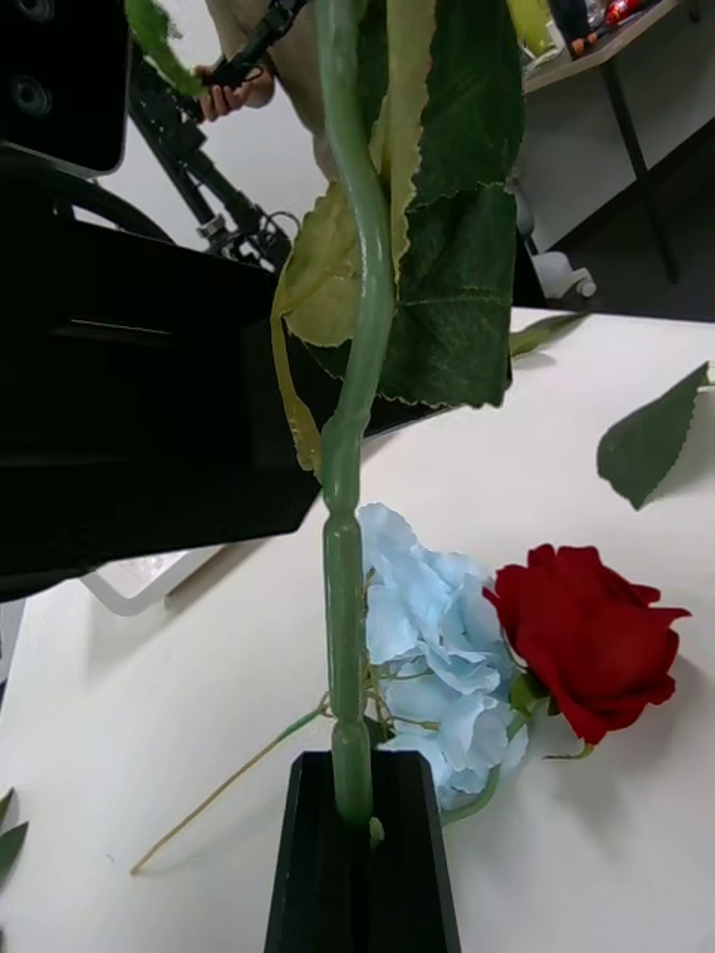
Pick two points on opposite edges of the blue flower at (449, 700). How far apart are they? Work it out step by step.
Actual size: about 12.8 cm
Opposite edges: (422, 546), (468, 803)
Size in pixels = sqrt((468 - 422)^2 + (803 - 546)^2) = 261 px
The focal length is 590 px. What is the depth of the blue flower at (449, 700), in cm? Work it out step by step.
Depth = focal length * actual size / size in pixels = 590 * 12.8 / 261 = 28.9 cm
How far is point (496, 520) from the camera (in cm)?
41.6
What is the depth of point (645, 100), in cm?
238.6
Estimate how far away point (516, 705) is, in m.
0.261
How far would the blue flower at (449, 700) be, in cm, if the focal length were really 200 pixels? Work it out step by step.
Depth = focal length * actual size / size in pixels = 200 * 12.8 / 261 = 9.8 cm
